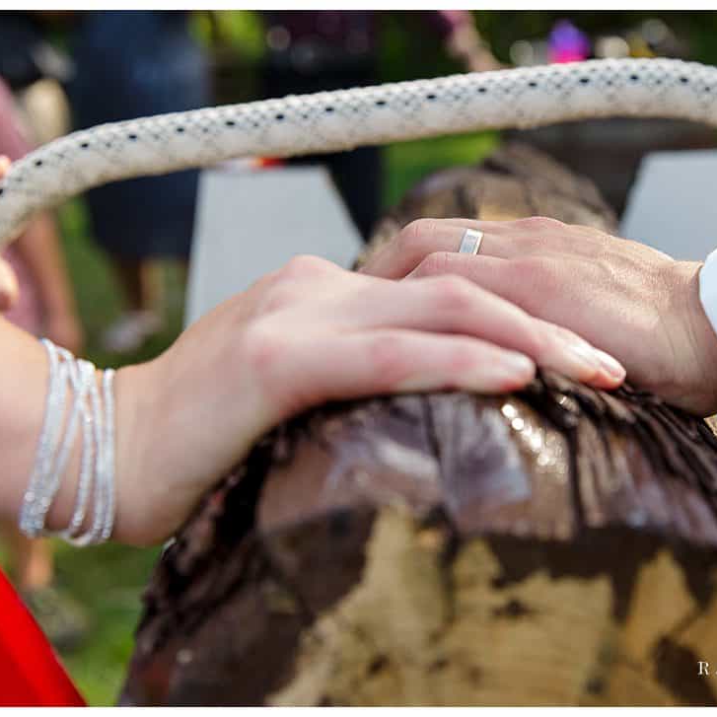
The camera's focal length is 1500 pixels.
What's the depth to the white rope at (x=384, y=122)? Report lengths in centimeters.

It's 61.4 cm away.

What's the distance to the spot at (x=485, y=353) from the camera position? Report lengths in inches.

17.0 in or so.

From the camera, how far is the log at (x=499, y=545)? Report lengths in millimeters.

It's roughly 407 mm from the lens.

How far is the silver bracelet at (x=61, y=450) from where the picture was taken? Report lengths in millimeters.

About 463 mm.

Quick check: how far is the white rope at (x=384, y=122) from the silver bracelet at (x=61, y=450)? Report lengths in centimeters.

Around 21.6 cm.

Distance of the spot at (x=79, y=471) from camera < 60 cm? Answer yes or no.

yes

